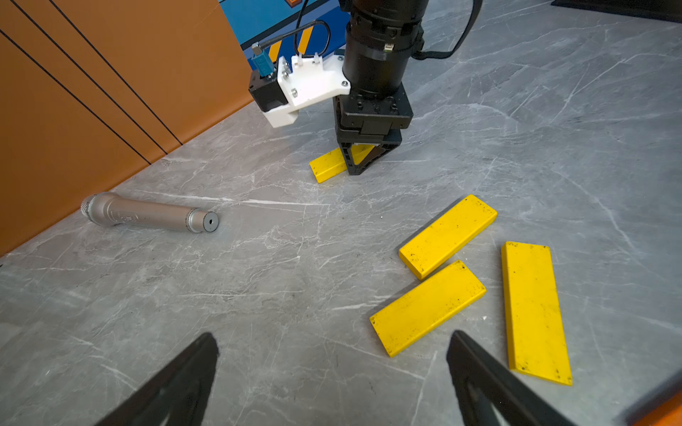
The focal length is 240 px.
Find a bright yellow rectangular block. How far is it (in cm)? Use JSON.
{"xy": [439, 241], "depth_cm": 21.7}
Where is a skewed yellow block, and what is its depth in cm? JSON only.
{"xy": [328, 164], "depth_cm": 30.7}
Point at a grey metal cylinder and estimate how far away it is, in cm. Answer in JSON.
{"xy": [107, 209], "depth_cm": 34.6}
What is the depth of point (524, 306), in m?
0.17
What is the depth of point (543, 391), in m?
0.16
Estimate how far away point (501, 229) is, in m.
0.22
